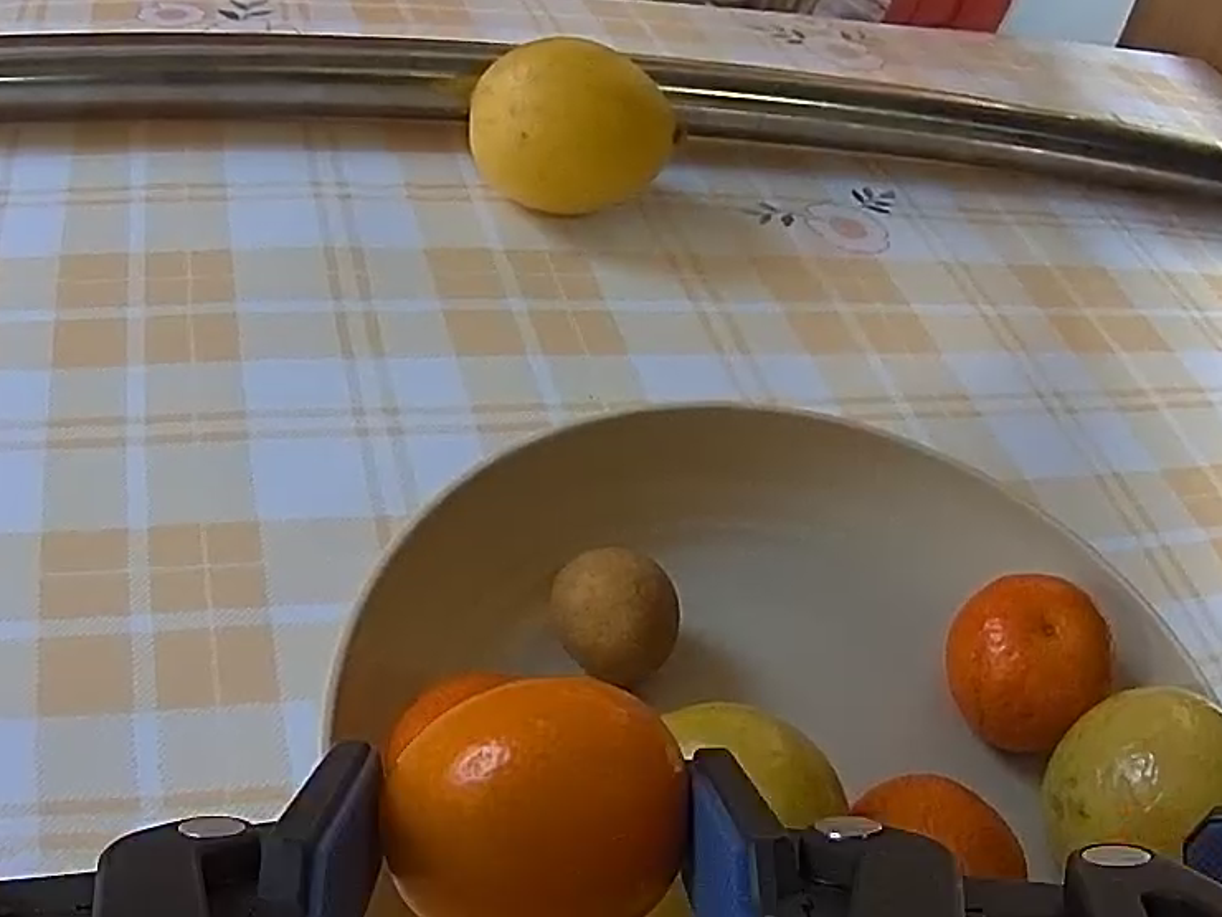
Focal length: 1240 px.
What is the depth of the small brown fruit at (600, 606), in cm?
24.1
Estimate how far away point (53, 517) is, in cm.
26.0
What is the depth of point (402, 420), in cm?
30.2
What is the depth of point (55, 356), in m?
0.295
